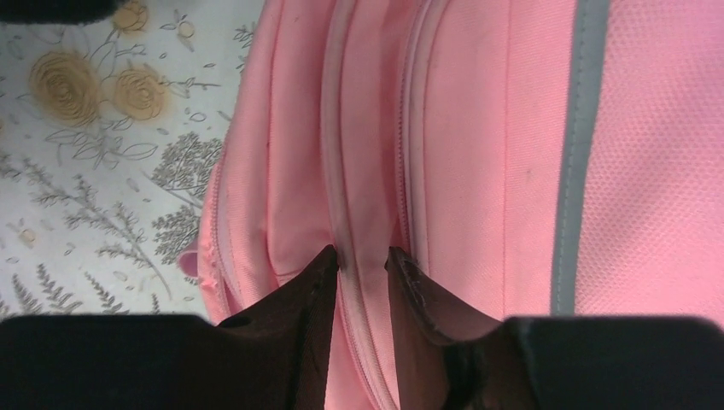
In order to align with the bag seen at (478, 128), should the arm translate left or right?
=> right
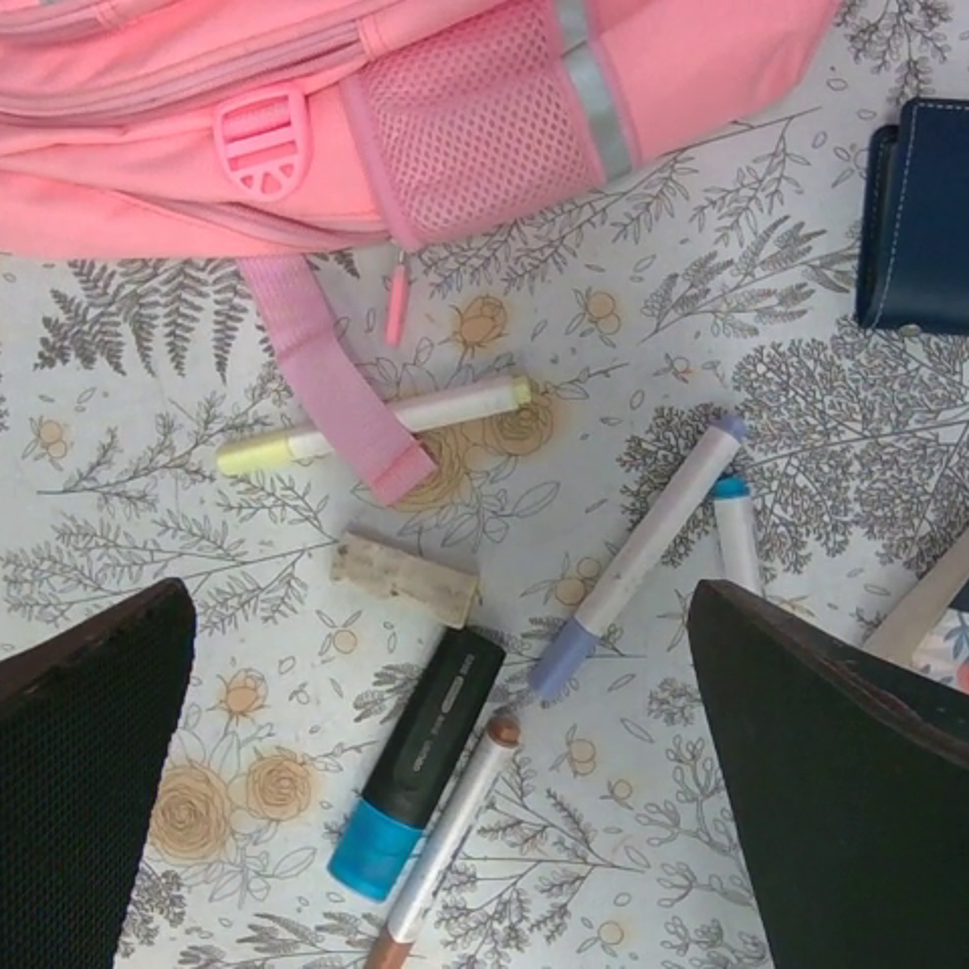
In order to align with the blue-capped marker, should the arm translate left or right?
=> left
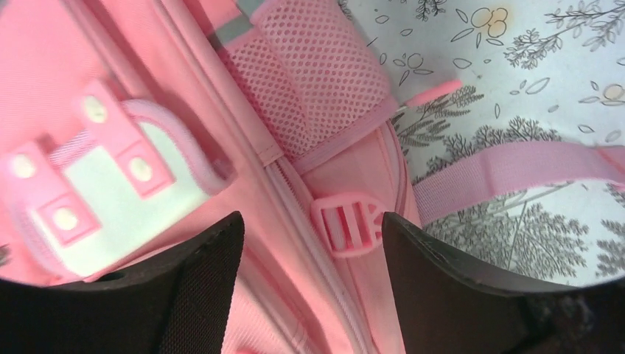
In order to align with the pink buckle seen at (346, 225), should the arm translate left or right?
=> right
